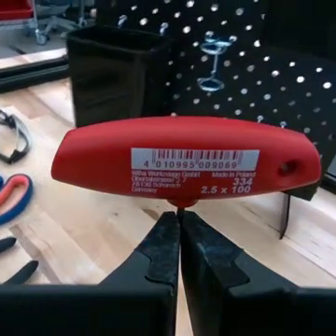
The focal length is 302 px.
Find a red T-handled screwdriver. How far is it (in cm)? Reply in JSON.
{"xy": [186, 160], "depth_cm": 8.2}
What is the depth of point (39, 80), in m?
0.628
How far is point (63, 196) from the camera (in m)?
0.372
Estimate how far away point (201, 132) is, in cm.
8.1
